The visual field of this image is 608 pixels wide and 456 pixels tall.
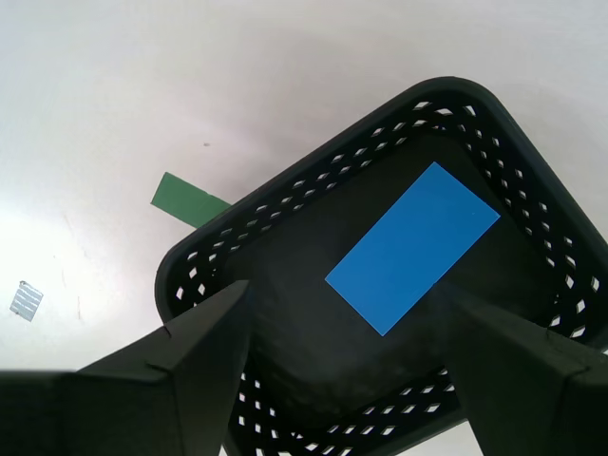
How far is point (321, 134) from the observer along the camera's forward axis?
0.231m

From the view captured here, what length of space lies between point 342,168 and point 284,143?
0.055 meters

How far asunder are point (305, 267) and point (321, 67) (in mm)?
127

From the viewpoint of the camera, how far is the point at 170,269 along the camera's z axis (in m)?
0.187

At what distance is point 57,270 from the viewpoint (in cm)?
27.0

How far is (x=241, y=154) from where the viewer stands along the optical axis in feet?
0.792

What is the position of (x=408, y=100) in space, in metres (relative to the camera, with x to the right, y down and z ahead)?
(0.044, -0.058, 0.165)

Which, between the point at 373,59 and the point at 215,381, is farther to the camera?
the point at 373,59

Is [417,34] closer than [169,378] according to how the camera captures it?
No

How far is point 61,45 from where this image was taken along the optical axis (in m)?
0.281

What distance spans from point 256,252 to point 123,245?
4.00 inches

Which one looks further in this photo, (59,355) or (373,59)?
(59,355)

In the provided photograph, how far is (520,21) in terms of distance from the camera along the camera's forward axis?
0.680 ft

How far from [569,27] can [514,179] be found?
0.339 ft

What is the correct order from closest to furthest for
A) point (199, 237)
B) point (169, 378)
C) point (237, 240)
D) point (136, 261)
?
1. point (169, 378)
2. point (199, 237)
3. point (237, 240)
4. point (136, 261)

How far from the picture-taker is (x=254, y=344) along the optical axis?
0.232 meters

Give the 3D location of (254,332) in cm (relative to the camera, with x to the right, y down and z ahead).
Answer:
(-3.6, 6.5, 23.2)

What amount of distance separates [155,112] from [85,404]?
0.258 meters

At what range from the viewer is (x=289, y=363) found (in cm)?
22.5

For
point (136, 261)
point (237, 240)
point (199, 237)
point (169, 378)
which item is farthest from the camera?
point (136, 261)

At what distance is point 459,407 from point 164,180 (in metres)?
0.220

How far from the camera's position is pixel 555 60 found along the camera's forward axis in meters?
0.202

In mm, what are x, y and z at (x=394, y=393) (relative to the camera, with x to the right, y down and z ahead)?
(47, 92, 204)
